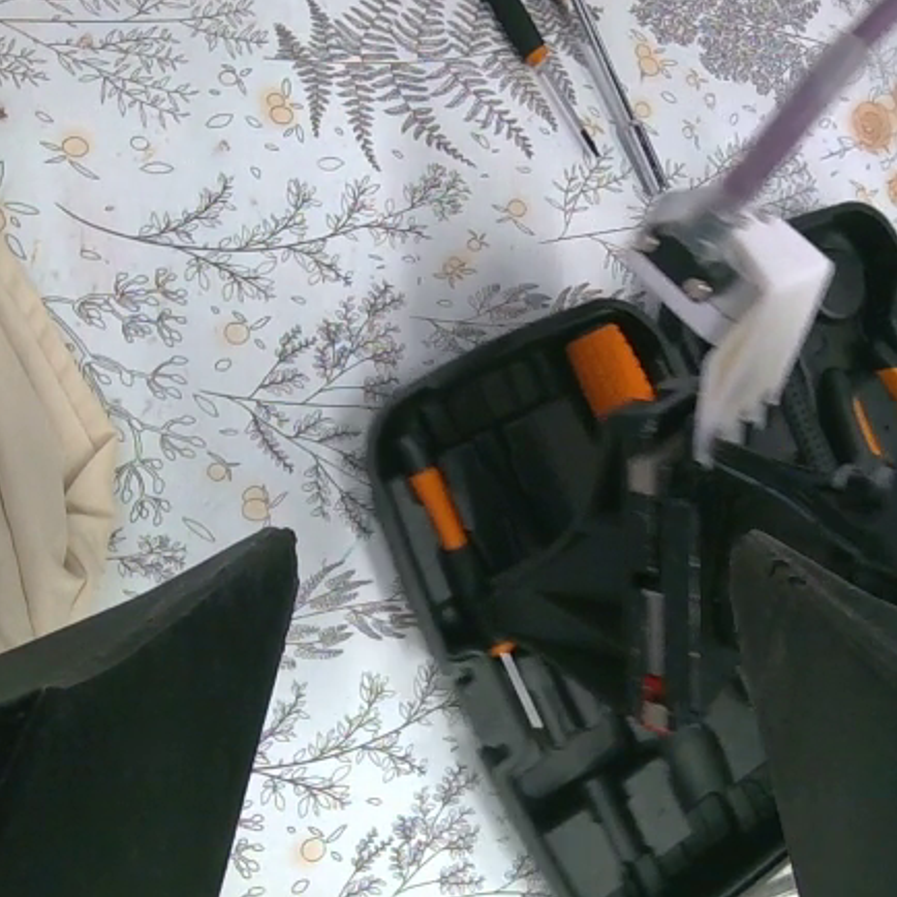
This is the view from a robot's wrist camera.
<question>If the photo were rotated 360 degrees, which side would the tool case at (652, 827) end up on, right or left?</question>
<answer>Right.</answer>
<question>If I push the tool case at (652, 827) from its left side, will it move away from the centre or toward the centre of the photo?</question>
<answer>Away from the centre.</answer>
